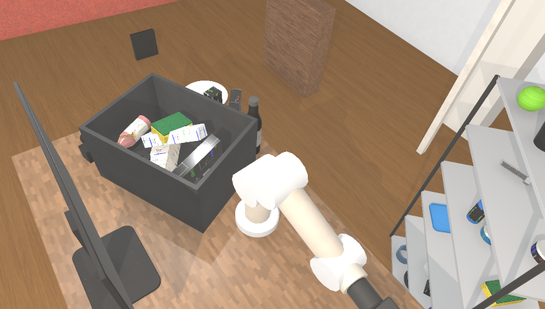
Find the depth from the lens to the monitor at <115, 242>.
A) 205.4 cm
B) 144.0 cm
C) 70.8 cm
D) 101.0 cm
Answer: D
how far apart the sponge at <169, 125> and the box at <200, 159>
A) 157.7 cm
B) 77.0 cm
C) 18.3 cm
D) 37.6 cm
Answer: C
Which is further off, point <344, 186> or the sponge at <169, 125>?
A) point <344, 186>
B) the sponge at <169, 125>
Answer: A
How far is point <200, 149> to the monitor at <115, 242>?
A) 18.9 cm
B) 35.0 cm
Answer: B
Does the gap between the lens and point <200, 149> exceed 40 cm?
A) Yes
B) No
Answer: A
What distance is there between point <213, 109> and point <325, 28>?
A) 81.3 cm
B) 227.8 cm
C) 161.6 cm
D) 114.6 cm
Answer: C
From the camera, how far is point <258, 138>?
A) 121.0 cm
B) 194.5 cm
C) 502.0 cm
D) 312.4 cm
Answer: A
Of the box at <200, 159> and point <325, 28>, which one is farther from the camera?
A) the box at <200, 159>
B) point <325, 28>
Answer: B
